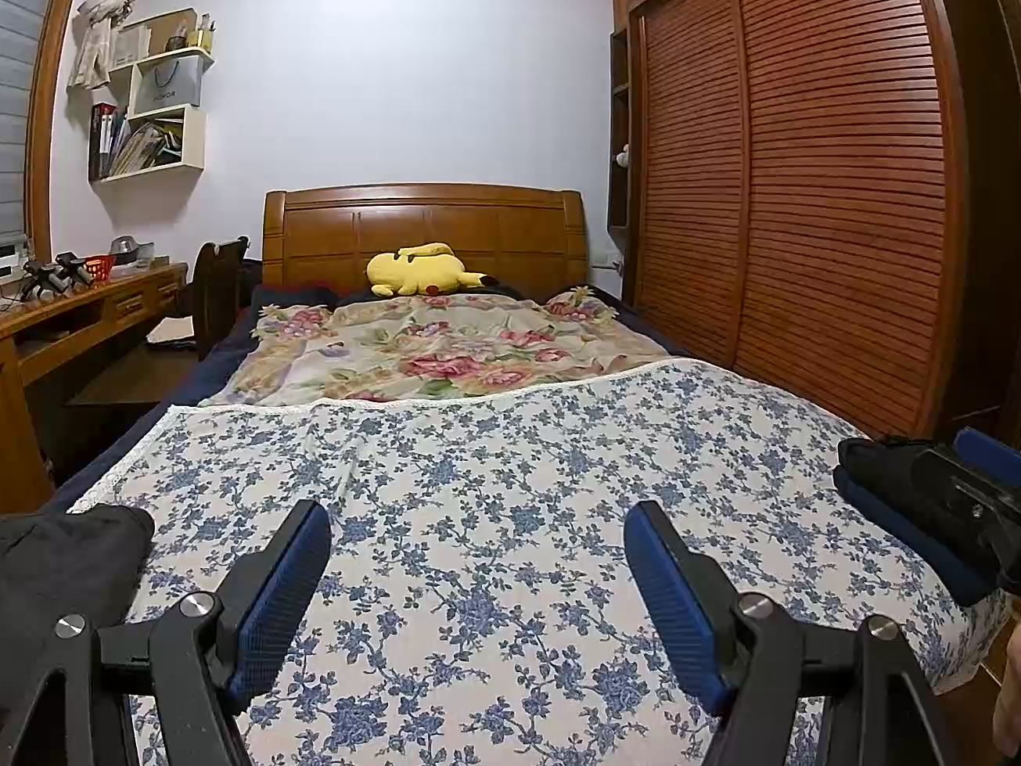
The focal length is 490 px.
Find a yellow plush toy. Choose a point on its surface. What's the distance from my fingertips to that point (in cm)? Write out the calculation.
Where the fingertips would meet: at (476, 517), depth ≈ 13.1 cm
Yellow plush toy: at (418, 272), depth ≈ 180.0 cm
Ahead = object depth - fingertip depth = 180.0 - 13.1 = 166.9 cm
Right of the fingertips ≈ -22.0 cm
Down from the fingertips ≈ -48.1 cm
Total distance = √(ahead² + right² + down²) = √(166.9² + (-22.0)² + (-48.1)²) = 175.1 cm
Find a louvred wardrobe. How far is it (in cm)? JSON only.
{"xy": [802, 174], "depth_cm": 87.4}
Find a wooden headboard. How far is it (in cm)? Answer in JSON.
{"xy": [426, 229], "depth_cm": 194.9}
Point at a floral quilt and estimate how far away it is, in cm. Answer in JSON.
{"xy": [442, 347], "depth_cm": 137.5}
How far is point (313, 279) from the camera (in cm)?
188.7
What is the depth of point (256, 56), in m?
1.619
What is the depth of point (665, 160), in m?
1.507
